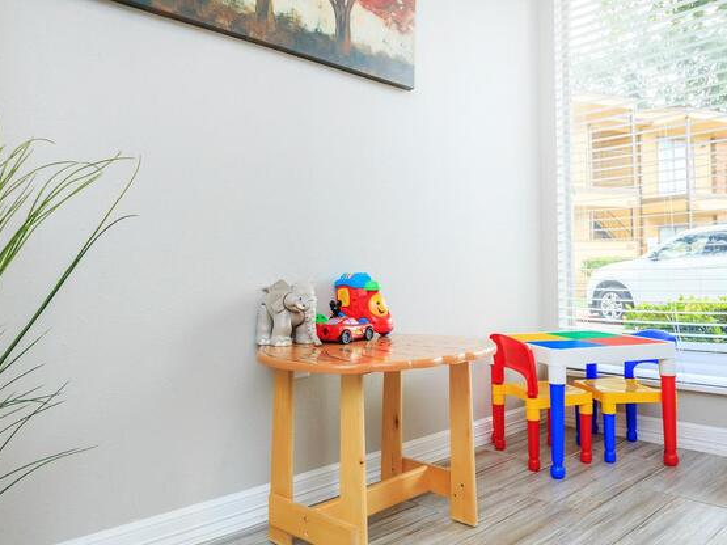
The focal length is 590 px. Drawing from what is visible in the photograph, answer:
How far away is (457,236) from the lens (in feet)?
8.06

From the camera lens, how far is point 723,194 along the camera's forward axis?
93.0 inches

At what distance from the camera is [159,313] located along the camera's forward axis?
5.23 ft

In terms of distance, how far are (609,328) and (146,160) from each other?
214 cm

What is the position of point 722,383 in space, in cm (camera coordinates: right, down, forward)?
(145, 45, 233)

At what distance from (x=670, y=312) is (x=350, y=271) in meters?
1.45

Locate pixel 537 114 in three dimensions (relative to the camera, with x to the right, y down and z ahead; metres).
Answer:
(0.87, -0.79, 2.92)

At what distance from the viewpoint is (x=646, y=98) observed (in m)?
2.60

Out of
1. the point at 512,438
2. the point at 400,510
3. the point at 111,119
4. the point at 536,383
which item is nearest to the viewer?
the point at 111,119

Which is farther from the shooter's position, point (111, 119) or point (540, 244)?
point (540, 244)

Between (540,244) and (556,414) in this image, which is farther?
(540,244)

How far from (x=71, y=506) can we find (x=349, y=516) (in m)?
0.68

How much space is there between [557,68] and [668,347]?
1.47 m

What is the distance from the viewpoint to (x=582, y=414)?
225 centimetres

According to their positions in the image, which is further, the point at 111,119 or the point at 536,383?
the point at 536,383

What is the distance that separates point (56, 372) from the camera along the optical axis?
1.43 metres

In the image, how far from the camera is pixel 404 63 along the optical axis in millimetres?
2184

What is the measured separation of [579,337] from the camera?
7.94 ft

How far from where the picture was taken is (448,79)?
2425 mm

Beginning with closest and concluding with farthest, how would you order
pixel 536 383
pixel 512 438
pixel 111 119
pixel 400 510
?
pixel 111 119
pixel 400 510
pixel 536 383
pixel 512 438

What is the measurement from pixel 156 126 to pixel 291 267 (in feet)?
1.89

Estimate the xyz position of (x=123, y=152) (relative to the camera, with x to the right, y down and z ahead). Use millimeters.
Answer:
(-622, -311, 1540)

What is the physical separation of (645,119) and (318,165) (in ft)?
5.20
